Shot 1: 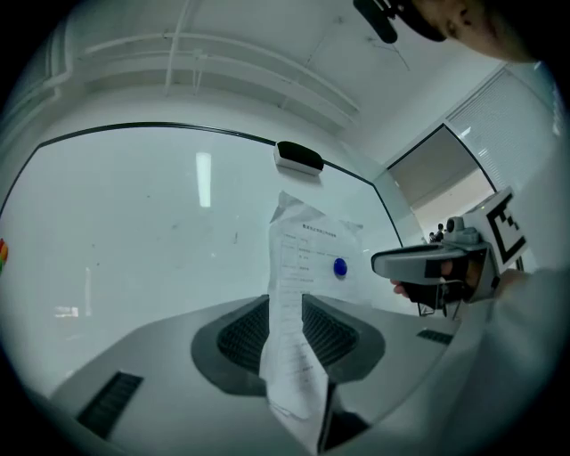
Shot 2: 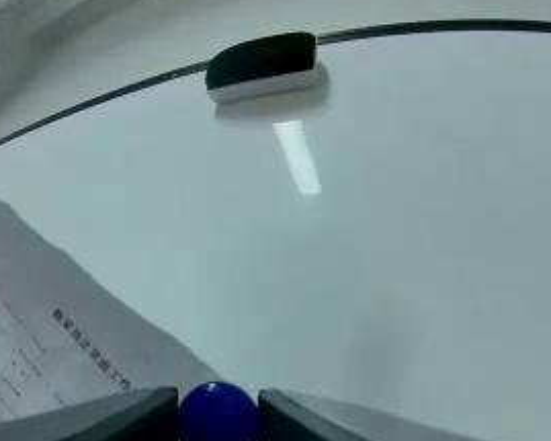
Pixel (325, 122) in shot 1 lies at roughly seventy inches from the camera.
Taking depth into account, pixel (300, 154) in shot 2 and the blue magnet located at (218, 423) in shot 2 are eight inches apart.
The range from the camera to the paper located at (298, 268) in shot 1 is seven inches.
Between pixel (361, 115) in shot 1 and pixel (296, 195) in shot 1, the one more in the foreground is pixel (296, 195) in shot 1.
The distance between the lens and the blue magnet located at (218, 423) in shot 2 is four inches.
